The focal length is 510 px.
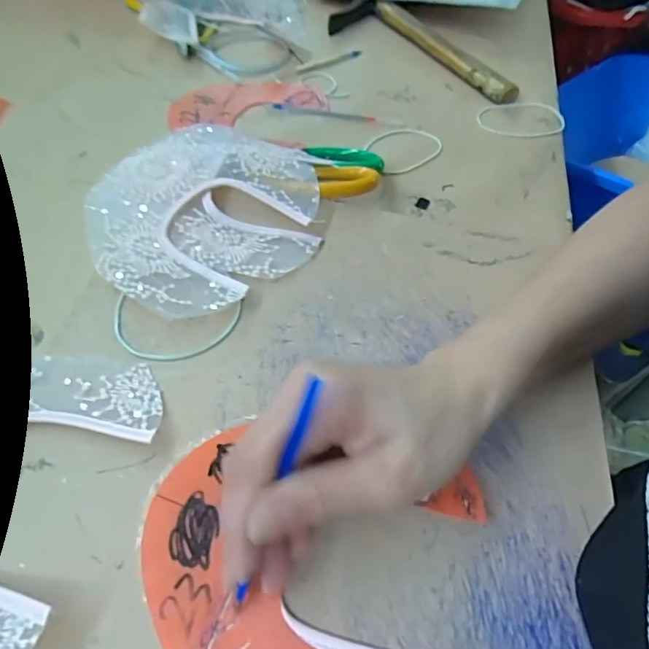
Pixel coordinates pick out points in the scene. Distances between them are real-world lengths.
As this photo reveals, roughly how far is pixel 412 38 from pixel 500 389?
0.495 meters

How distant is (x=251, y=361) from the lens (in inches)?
11.07

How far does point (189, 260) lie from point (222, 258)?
2.0cm

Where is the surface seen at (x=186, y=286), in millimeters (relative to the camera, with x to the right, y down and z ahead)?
(-81, -22, 298)

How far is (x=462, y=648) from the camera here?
208 mm

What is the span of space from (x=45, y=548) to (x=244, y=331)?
13.9 cm

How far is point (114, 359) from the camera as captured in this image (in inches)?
10.81

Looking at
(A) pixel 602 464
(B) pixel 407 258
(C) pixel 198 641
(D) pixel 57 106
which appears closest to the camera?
(C) pixel 198 641

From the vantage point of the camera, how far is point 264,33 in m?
0.556

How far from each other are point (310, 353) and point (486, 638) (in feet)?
0.513

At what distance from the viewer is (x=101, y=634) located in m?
0.202

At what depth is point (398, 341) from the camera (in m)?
0.296

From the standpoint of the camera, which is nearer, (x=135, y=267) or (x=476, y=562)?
(x=476, y=562)

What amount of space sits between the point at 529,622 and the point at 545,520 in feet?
0.149

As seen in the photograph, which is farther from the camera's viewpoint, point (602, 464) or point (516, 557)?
point (602, 464)

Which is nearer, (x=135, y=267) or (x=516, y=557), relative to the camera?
(x=516, y=557)

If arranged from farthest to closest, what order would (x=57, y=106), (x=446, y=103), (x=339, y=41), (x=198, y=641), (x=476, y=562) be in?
(x=339, y=41) → (x=446, y=103) → (x=57, y=106) → (x=476, y=562) → (x=198, y=641)

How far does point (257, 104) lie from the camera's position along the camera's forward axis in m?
0.474

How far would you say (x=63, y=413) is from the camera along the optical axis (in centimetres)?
25.0

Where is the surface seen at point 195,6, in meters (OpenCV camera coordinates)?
(-0.143, -0.350, 0.561)

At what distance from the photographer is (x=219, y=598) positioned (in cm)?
20.8

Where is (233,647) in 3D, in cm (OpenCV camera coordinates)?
(-3.6, 12.8, 20.1)

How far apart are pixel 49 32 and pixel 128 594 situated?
1.834 ft
